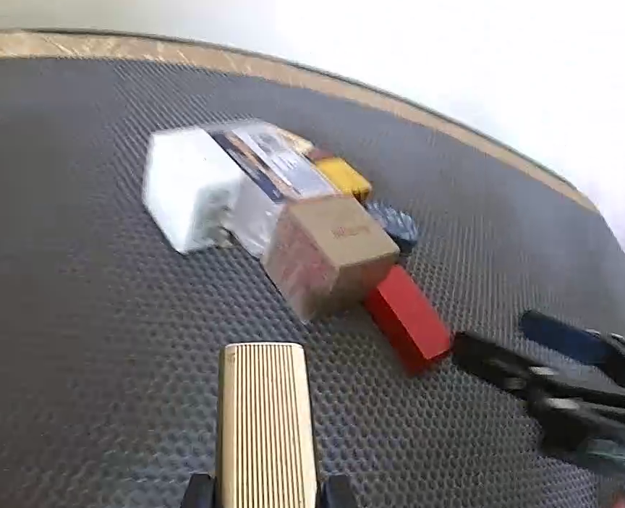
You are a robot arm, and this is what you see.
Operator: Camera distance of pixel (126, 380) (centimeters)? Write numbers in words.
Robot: sixteen centimetres
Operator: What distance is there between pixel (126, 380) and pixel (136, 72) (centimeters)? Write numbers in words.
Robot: twenty-eight centimetres
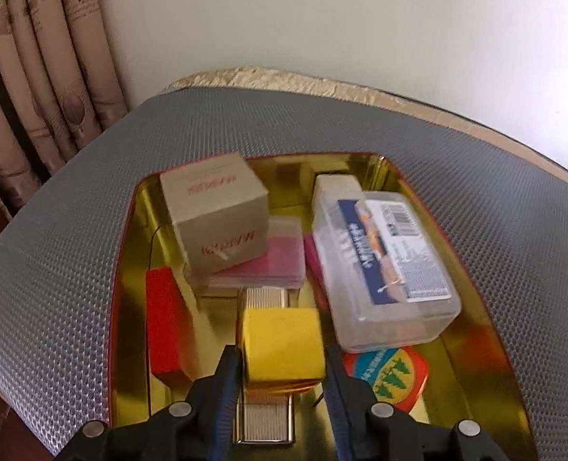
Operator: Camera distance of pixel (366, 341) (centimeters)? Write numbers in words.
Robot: thirteen centimetres
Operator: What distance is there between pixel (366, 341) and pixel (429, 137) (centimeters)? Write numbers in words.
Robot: thirty-two centimetres
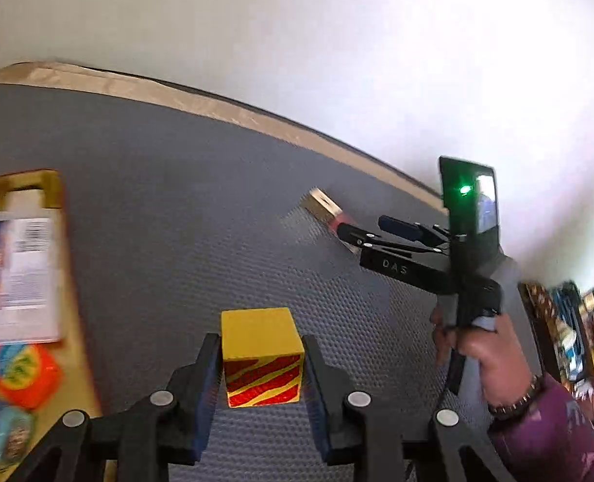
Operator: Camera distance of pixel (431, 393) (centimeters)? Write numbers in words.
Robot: twenty-eight centimetres
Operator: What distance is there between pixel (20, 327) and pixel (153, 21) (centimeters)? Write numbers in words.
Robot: forty-nine centimetres
